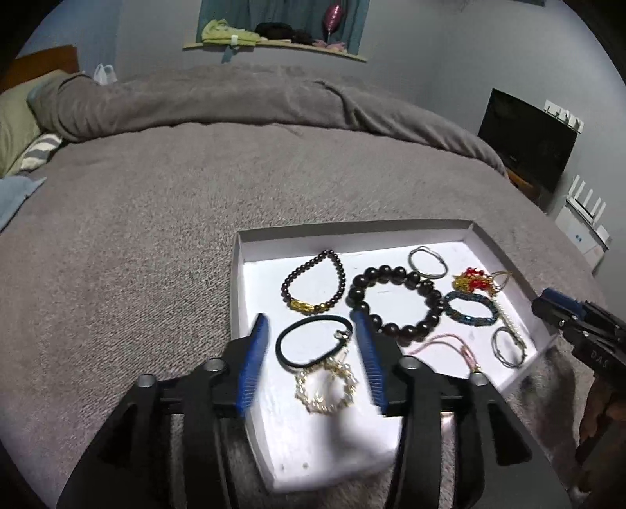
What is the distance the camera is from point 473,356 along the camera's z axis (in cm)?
16.3

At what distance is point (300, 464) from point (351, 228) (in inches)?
7.84

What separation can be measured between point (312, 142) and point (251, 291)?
0.40 meters

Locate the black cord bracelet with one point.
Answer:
(313, 341)

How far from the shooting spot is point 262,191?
30.4 centimetres

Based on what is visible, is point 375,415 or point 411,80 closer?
point 375,415

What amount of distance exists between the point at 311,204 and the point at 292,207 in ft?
0.09

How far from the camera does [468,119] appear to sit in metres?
1.47

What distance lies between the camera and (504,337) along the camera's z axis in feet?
0.58

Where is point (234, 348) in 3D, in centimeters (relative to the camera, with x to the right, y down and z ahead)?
(-3.2, 3.7, 9.1)

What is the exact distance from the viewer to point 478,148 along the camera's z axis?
2.251ft

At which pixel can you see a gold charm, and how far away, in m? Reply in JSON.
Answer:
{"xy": [301, 306], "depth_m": 0.185}

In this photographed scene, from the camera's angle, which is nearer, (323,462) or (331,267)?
(323,462)

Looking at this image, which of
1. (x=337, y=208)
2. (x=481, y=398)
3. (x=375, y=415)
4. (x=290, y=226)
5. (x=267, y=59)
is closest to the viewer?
(x=481, y=398)

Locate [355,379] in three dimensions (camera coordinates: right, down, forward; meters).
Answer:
(0.029, 0.083, 0.149)

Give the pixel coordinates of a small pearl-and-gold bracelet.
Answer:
[327,388]

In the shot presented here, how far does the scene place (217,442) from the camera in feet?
0.15

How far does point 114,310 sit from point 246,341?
0.15m

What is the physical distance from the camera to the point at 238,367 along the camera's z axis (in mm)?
80

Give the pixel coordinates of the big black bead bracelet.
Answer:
(395, 300)

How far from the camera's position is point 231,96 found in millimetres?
497
